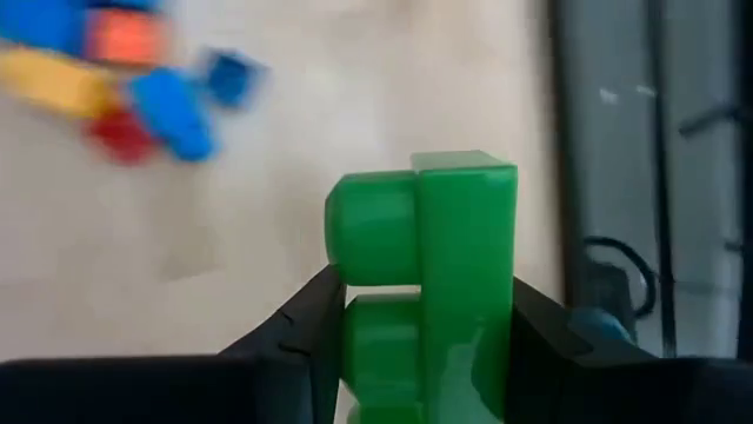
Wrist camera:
<question>Is the blue block at (166, 105)'s width under 0.081 metres?</question>
<answer>Yes</answer>
<question>Taking depth into account, what's the distance between the red block at (130, 143) and the yellow block at (51, 78) (metres)?</question>
<answer>0.055 metres</answer>
<question>Need depth of the blue block at (166, 105) from the camera. Report lengths in metres.</question>
<answer>0.252 metres</answer>
